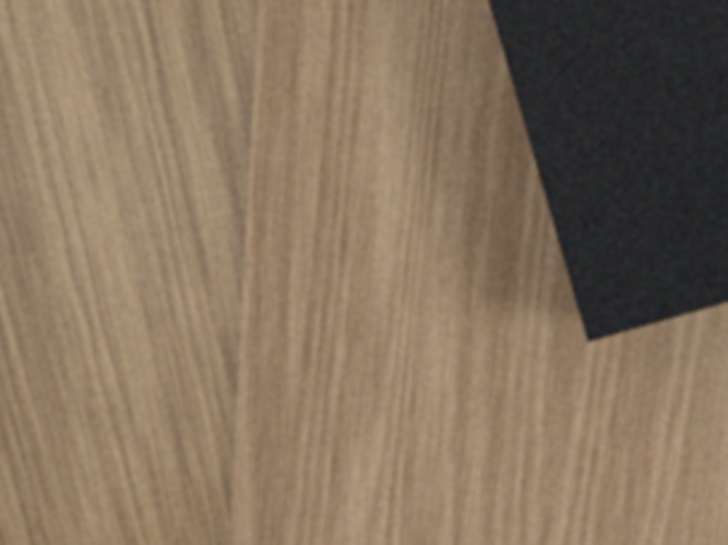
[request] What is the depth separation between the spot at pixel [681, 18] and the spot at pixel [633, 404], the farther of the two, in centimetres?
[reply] 3.8 centimeters.
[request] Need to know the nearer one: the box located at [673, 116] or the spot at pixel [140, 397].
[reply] The box located at [673, 116].
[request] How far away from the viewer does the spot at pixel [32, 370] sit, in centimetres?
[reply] 28.4 centimeters.
